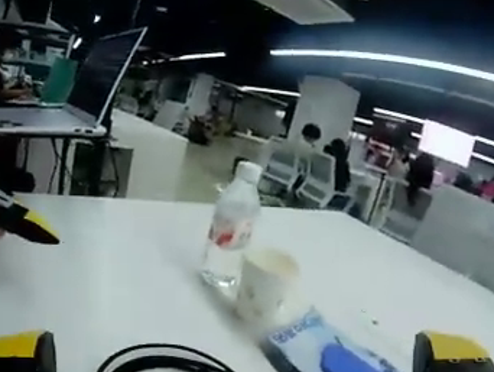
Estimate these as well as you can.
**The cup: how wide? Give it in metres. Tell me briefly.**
Somewhere near 0.063 m.

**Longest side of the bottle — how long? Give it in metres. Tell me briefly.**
close to 0.178 m

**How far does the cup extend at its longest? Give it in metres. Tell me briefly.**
Roughly 0.093 m at its longest.

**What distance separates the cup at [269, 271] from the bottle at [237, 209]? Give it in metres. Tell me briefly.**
About 0.098 m apart.

